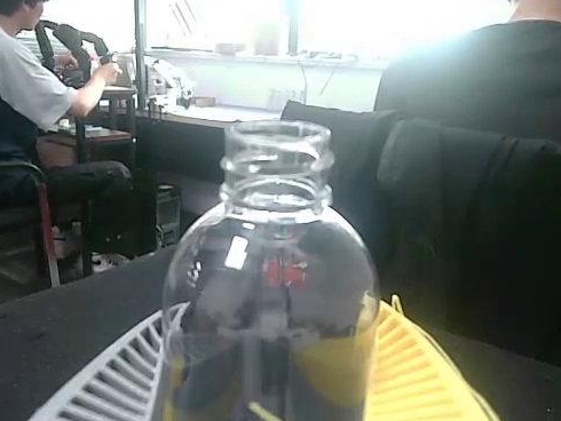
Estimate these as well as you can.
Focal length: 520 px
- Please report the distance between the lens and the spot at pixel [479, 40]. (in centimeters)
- 68.9 centimeters or so.
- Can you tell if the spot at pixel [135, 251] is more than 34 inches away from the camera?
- Yes
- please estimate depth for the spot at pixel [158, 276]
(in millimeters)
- Approximately 500 millimeters.
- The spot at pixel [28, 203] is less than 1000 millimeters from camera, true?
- No
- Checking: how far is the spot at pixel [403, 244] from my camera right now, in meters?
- It's 0.626 meters away.
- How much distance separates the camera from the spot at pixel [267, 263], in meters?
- I'd estimate 0.090 meters.
